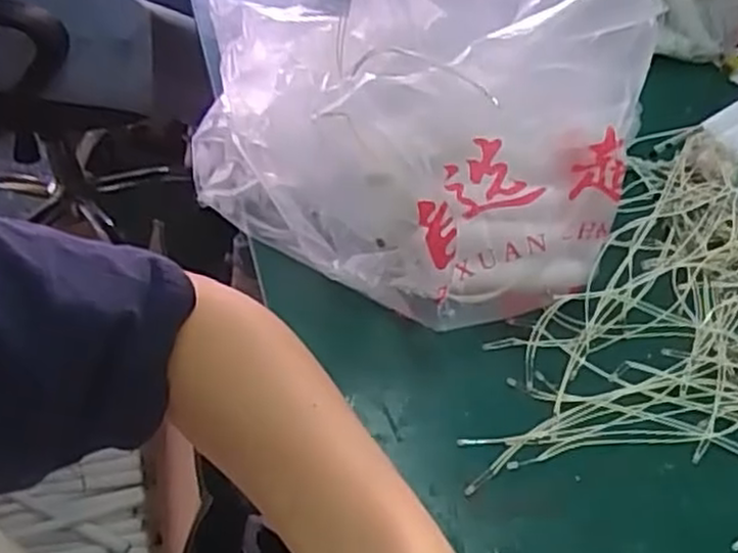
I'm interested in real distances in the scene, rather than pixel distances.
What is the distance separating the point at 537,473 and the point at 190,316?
0.185 meters

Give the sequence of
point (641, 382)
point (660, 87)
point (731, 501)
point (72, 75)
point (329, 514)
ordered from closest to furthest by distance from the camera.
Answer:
point (329, 514) < point (731, 501) < point (641, 382) < point (660, 87) < point (72, 75)

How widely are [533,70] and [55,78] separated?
91.2 cm

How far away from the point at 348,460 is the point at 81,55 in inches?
38.13

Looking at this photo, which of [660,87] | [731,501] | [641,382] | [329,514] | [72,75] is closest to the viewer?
[329,514]

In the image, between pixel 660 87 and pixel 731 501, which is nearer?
pixel 731 501

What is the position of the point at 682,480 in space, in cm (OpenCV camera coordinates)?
(16.2, 10.5, 37.2)

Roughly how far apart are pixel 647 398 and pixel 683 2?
1.329 ft

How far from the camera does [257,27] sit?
504mm

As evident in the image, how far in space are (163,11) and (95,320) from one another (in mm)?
995

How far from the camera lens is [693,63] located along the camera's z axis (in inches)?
25.37

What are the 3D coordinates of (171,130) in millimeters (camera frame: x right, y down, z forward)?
(-452, -339, 1861)

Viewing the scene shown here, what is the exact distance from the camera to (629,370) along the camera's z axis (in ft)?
1.347

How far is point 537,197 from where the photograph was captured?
42.2cm

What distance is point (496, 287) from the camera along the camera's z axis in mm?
435

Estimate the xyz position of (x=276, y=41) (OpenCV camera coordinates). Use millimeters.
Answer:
(-56, -148, 500)

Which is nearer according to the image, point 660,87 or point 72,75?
point 660,87

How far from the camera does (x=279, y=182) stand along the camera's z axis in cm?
46.4

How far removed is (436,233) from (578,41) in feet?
0.405

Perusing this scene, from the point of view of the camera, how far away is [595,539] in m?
0.350

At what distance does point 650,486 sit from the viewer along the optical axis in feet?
1.210

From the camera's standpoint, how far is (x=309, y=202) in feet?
1.547

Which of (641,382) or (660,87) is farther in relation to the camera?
(660,87)
